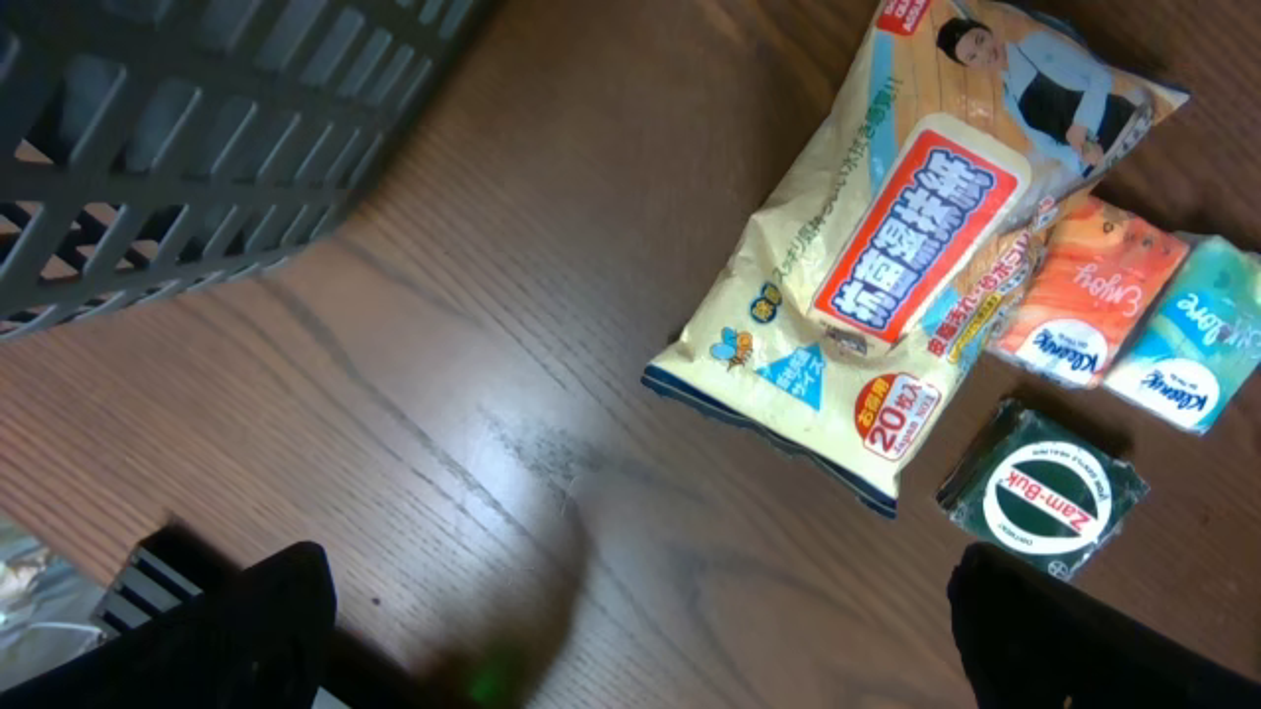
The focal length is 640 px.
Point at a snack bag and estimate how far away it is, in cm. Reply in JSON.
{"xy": [982, 121], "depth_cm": 23.9}
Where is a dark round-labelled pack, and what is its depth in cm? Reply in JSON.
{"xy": [1039, 493], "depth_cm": 28.8}
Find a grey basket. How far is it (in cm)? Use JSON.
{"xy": [203, 115], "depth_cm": 16.6}
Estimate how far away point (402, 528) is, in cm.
34.8
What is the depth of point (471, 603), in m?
0.353
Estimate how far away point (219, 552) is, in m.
0.362
